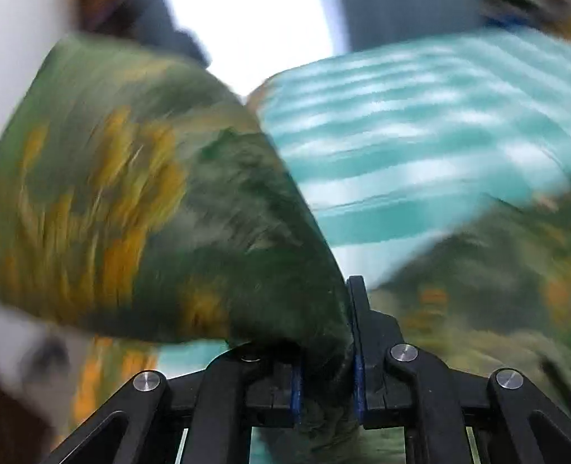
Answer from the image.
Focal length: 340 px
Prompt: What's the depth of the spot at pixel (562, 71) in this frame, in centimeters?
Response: It's roughly 73.6 cm from the lens.

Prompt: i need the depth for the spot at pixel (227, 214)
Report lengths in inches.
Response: 2.8 in or so.

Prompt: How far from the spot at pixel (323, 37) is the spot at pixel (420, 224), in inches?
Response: Just about 93.1 in.

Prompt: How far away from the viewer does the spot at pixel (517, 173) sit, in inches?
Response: 17.9 in.

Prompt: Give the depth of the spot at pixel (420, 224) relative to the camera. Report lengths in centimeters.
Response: About 44.3 cm.

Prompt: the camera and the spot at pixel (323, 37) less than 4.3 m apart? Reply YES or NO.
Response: YES

